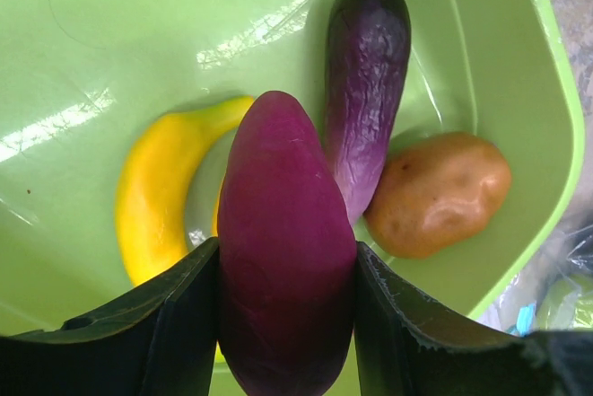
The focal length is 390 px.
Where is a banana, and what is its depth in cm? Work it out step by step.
Position in the image: (170, 149)
Edges: (127, 273), (197, 110)
Size in the image = sqrt((197 - 127)^2 + (273 - 110)^2) = 177 px
Real size: about 8.9 cm
Distance from the camera = focal length * real size / size in the image = 390 * 8.9 / 177 = 19.6 cm
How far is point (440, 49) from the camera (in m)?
0.23
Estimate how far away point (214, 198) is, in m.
0.23
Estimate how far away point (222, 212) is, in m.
0.13
